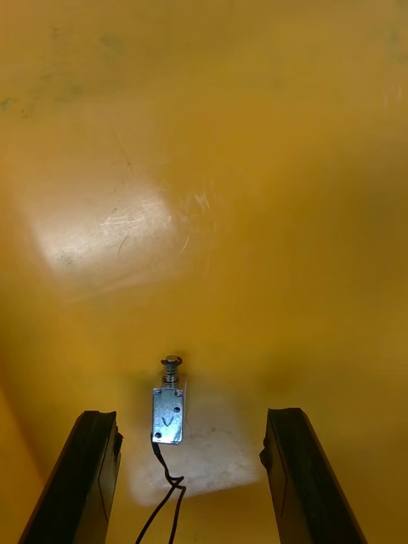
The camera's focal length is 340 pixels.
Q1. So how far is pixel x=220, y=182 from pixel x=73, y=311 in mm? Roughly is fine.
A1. Somewhere around 67 mm.

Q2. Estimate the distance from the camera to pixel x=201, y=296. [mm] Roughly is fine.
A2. It's roughly 113 mm from the lens.

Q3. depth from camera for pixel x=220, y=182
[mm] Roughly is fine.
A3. That's 107 mm.

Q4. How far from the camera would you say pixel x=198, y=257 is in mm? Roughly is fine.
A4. Roughly 111 mm from the viewpoint.

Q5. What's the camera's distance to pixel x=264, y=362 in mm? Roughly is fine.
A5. The depth is 114 mm.

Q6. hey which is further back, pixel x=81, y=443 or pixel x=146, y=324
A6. My answer is pixel x=146, y=324.

